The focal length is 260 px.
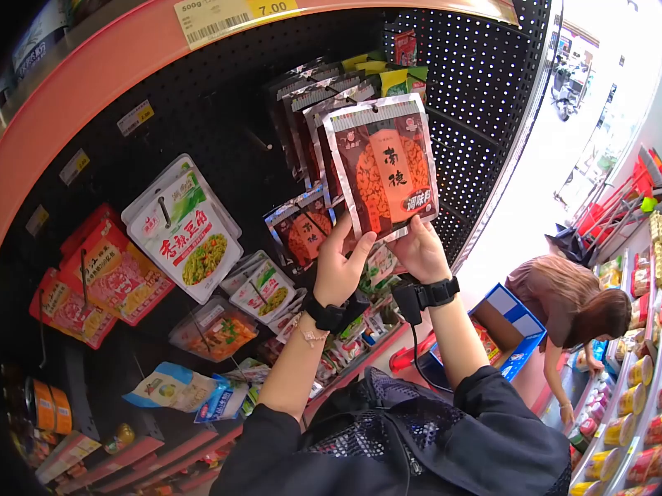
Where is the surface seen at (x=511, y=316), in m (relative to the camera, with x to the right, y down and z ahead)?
(0.563, 0.217, 0.633)

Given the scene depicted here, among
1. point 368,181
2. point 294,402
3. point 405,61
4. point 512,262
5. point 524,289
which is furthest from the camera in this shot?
point 512,262

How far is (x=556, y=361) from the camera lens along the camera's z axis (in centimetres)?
68.7

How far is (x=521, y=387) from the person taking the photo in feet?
3.47

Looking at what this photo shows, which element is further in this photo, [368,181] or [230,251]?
[230,251]

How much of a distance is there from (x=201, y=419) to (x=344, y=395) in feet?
1.39

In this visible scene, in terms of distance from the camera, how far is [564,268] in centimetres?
75.5

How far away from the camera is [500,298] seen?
3.392ft

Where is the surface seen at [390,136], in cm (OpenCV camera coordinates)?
(6.8, -13.0, 27.2)

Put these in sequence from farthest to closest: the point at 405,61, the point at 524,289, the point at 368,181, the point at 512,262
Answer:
the point at 512,262
the point at 524,289
the point at 405,61
the point at 368,181

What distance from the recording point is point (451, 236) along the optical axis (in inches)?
34.40

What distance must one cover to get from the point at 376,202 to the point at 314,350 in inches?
7.90

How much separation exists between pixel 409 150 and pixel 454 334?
0.853 ft

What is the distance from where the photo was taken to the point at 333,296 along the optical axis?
0.29 metres

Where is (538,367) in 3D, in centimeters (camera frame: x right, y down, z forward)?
(111.6, 66.3, 93.0)

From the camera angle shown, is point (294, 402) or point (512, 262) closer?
point (294, 402)

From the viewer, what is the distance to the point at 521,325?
61.1cm

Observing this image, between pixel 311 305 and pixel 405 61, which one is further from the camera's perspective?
pixel 405 61

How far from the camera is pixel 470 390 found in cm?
27.5

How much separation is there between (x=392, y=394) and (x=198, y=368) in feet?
2.81

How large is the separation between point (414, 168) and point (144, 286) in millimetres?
397

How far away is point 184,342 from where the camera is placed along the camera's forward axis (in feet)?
1.28

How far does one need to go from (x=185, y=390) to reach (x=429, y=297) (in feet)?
1.58
